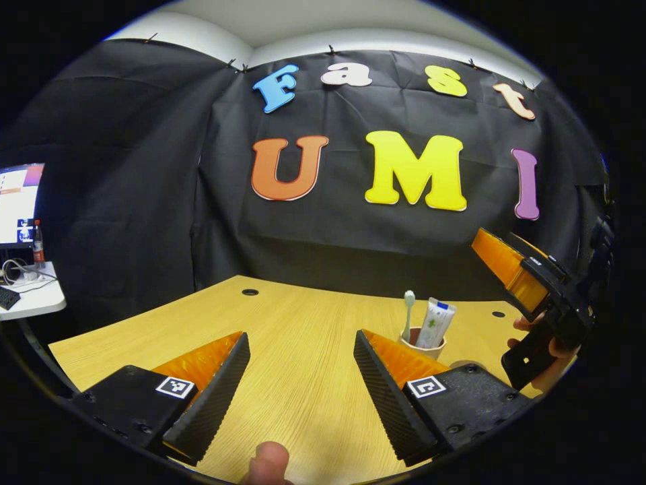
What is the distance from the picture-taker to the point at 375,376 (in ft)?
0.304

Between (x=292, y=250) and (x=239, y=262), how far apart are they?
0.221 metres

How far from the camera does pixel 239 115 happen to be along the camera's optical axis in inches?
28.32

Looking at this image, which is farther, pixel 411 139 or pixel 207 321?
pixel 411 139

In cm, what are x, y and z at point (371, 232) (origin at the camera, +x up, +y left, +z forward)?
(3.6, -15.7, 68.9)

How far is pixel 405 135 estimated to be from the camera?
632mm

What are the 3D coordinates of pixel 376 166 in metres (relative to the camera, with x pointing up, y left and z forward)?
(0.288, -0.183, 0.667)

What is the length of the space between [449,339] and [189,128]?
3.767 ft

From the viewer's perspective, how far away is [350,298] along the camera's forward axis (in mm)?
667

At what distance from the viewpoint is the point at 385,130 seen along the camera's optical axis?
64.8cm

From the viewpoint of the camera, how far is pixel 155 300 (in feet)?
1.886

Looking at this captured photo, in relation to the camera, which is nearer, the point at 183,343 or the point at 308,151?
the point at 183,343

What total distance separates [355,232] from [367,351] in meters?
0.600

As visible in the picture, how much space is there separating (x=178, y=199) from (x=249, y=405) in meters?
0.761

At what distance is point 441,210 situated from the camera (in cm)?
64.2

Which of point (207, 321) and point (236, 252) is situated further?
point (236, 252)

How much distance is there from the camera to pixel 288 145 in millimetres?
725

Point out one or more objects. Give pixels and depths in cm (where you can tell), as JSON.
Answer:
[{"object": "counter", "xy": [295, 330], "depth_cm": 43.6}, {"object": "monitor", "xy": [9, 205]}, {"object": "cup", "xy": [429, 351], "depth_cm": 24.7}]
